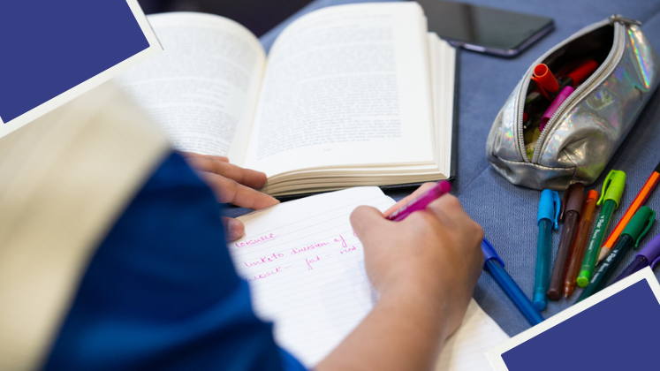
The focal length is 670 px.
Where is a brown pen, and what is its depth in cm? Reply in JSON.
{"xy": [566, 237], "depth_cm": 60.9}
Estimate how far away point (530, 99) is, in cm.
69.2
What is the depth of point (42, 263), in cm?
36.0
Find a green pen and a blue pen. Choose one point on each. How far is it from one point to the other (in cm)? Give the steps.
Green pen: pixel (602, 223), depth ≈ 61.9 cm
Blue pen: pixel (544, 245), depth ≈ 61.2 cm
Difference in the image plane ≈ 5.9 cm
Depth difference = 61.9 - 61.2 = 0.7 cm
Straight-line distance = √(difference in the image plane² + depth difference²) = √(5.9² + 0.7²) = 5.9 cm
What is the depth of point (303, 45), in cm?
89.0
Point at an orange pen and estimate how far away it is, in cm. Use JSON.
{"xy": [580, 242], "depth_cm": 60.5}
